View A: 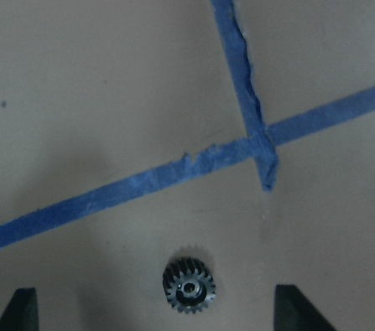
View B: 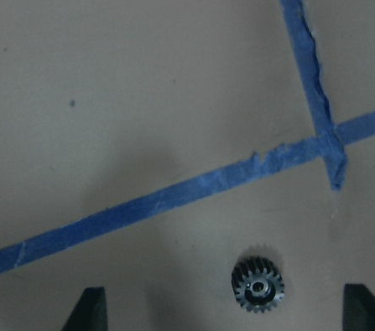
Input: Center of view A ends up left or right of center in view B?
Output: Right.
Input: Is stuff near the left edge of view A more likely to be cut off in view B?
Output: No.
